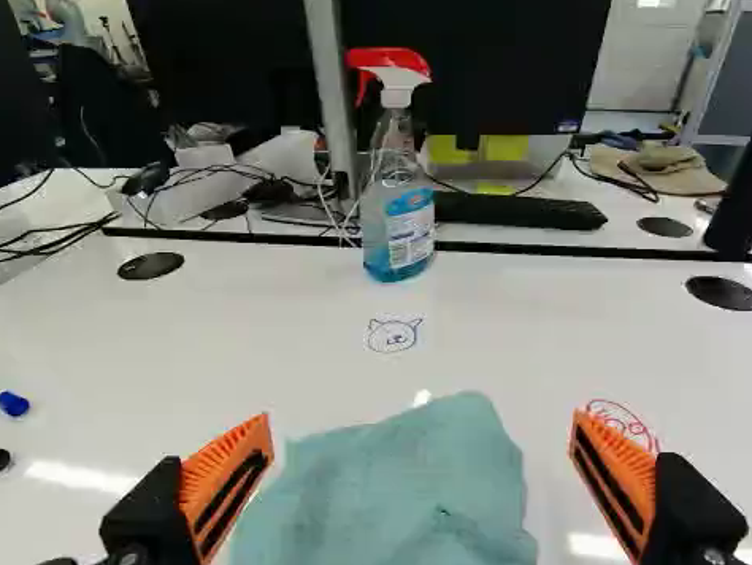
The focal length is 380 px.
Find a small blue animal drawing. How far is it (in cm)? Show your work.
Pixel: (389, 337)
Edge pixels: (366, 336), (416, 335)
Span in the image = √((416 - 366)² + (336 - 335)²) = 50 px
Actual span ≈ 5.7 cm
Distance = focal length · actual span / span in the image = 380 · 5.7 / 50 = 43.3 cm
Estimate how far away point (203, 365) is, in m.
0.400
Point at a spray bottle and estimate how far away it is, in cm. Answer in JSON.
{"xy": [395, 202], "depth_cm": 47.8}
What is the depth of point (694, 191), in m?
0.801
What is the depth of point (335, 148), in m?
0.552
